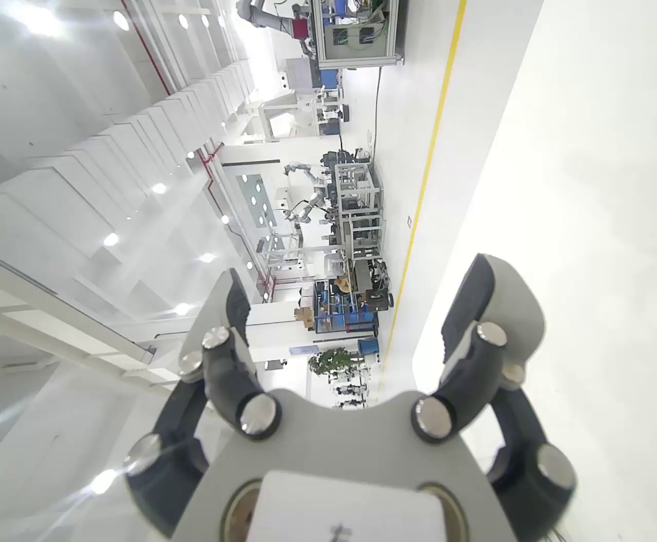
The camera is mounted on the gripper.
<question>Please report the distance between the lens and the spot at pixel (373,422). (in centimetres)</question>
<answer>5.6 cm.</answer>
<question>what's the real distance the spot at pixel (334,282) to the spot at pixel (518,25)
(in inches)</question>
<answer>171.2 in.</answer>
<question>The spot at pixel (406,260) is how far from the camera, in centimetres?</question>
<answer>296.8 cm.</answer>
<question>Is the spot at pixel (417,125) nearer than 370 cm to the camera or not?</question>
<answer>Yes.</answer>
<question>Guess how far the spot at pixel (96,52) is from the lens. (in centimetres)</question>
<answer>357.0 cm.</answer>
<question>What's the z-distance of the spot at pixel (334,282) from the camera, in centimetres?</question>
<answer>491.7 cm.</answer>
